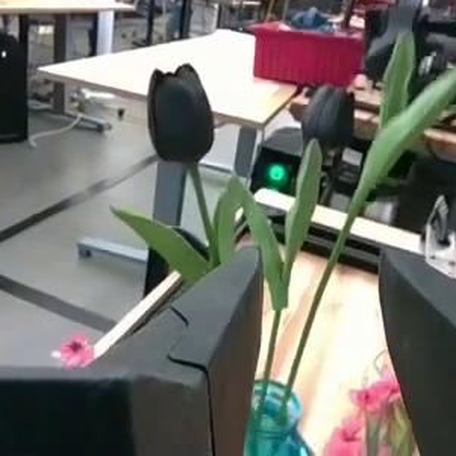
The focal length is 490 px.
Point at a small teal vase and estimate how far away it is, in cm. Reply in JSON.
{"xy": [276, 434], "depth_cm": 31.2}
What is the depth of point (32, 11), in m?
2.676
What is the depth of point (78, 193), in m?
2.655
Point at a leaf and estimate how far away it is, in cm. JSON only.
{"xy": [311, 167], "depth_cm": 31.3}
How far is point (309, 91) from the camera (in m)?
1.928
